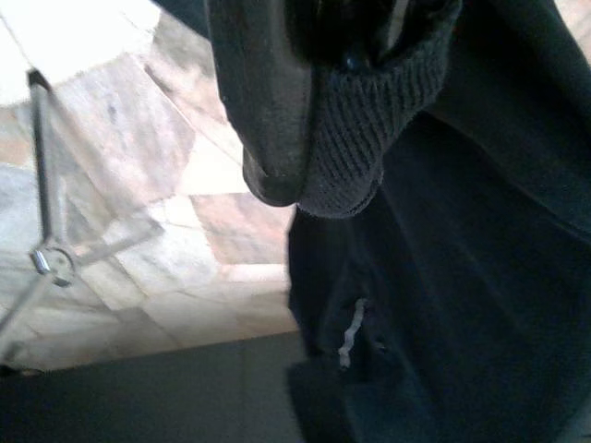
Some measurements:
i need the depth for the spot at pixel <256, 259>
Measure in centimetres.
Around 111 centimetres.
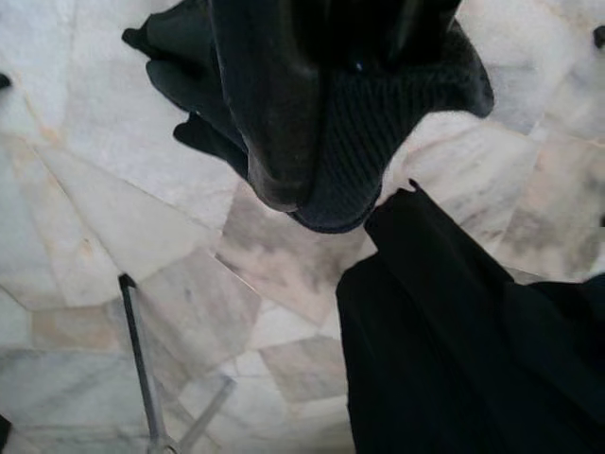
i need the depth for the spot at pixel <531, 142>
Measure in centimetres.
Around 81 centimetres.
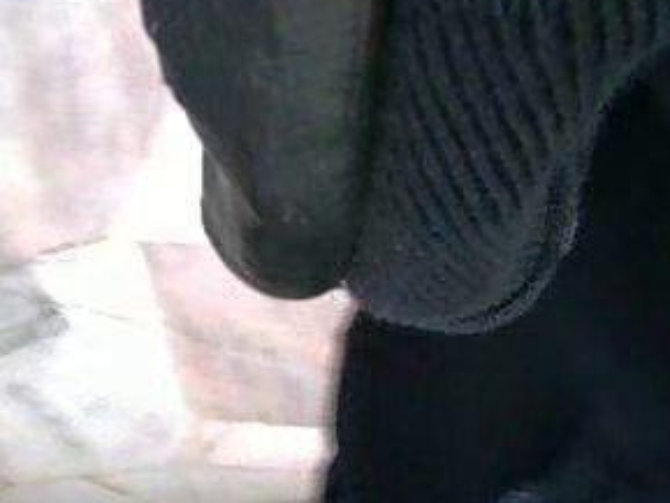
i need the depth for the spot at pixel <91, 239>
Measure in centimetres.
Around 94 centimetres.
